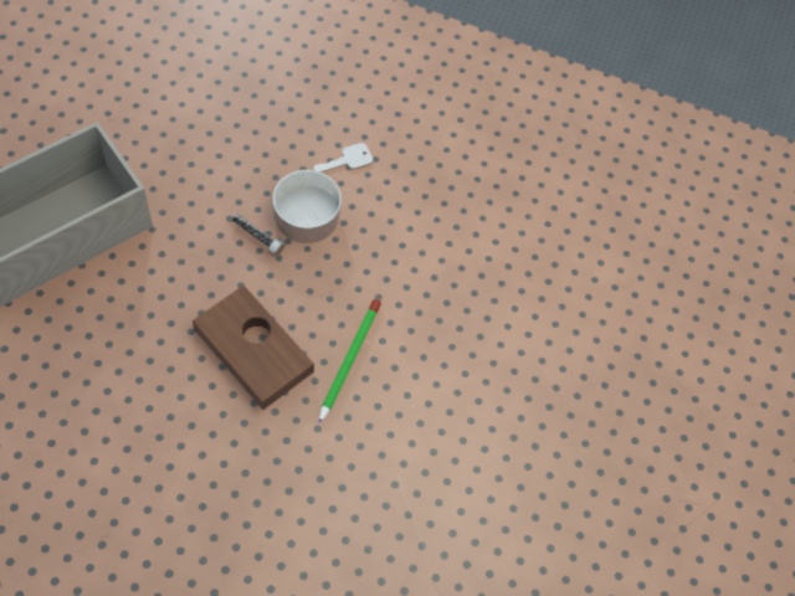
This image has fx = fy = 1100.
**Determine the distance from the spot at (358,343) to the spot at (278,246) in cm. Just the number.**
11

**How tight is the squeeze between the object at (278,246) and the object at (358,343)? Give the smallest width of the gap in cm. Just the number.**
9

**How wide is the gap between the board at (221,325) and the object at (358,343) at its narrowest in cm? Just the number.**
2

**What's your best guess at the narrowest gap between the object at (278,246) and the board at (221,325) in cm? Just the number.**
4

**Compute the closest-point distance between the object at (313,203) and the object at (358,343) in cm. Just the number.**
7

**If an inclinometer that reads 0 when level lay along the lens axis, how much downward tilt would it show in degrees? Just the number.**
62

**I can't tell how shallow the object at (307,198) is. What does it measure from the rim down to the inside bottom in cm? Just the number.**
2

